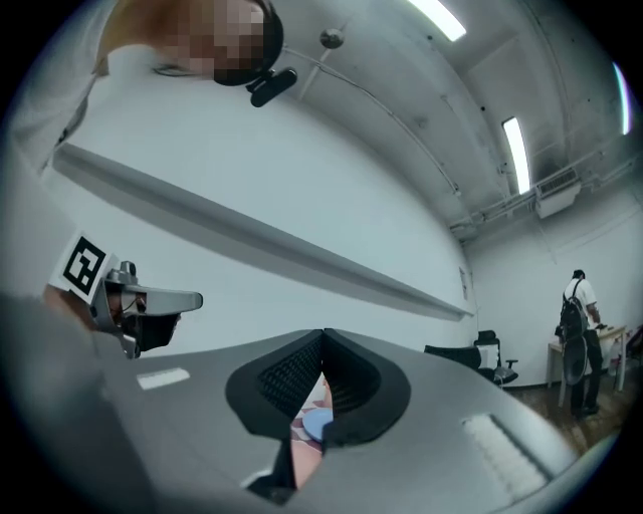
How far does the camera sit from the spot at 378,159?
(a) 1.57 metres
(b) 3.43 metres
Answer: a
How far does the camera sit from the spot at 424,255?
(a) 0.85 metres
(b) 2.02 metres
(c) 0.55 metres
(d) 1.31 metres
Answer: d
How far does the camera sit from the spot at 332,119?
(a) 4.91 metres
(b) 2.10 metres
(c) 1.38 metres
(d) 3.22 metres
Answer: c
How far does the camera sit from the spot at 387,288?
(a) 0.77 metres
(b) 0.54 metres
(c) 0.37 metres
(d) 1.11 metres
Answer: d
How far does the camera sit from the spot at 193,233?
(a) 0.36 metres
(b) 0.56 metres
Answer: b
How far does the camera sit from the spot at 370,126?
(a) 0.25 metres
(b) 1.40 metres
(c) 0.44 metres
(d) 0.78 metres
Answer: b
